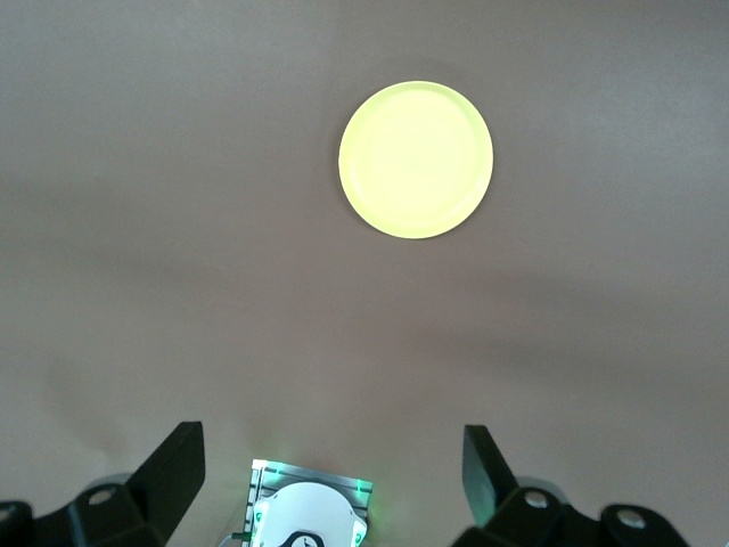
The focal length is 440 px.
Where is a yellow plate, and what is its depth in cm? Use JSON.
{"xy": [416, 150], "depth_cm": 54.0}
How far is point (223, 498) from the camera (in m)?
0.73
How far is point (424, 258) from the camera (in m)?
0.58
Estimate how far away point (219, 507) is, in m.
0.73
